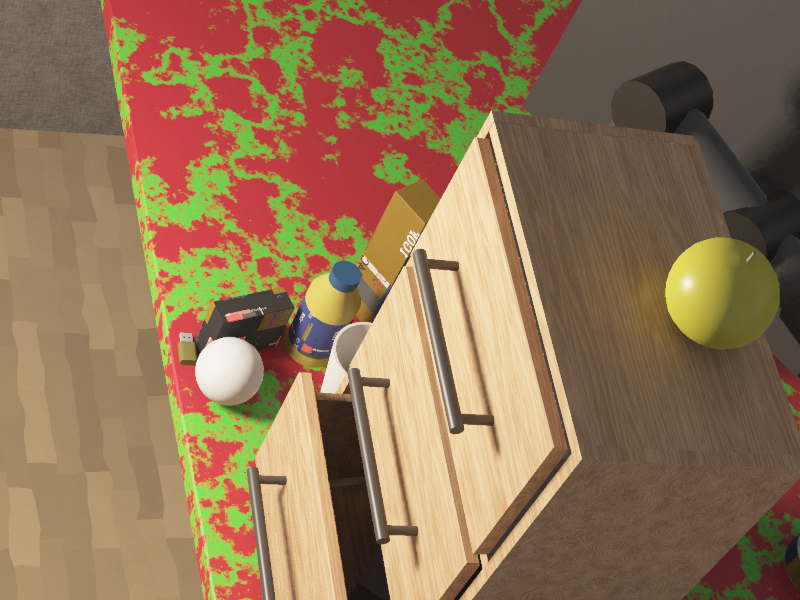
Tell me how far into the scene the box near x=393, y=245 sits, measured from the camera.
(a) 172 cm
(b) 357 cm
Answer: a
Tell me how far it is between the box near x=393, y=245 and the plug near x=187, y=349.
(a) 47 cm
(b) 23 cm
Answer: b
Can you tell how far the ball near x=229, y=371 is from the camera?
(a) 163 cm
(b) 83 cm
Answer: a
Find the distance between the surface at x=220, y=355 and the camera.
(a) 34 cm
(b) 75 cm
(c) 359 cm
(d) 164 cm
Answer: d
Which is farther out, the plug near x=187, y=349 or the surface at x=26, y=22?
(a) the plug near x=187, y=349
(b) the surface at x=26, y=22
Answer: b
